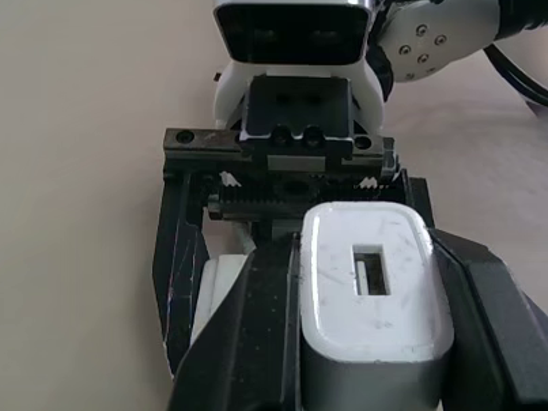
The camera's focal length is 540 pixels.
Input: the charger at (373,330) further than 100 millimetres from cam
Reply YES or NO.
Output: NO
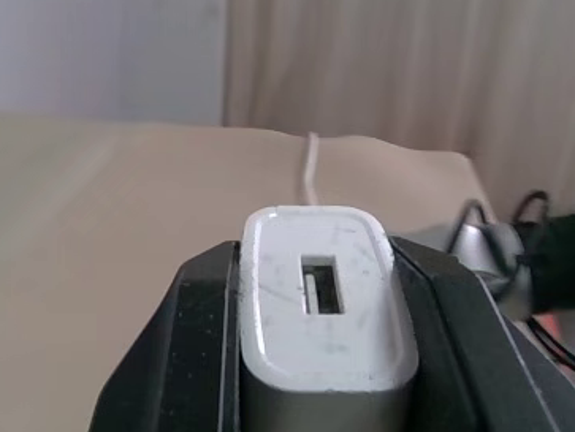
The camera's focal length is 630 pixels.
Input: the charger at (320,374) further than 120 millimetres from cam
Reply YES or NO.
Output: NO
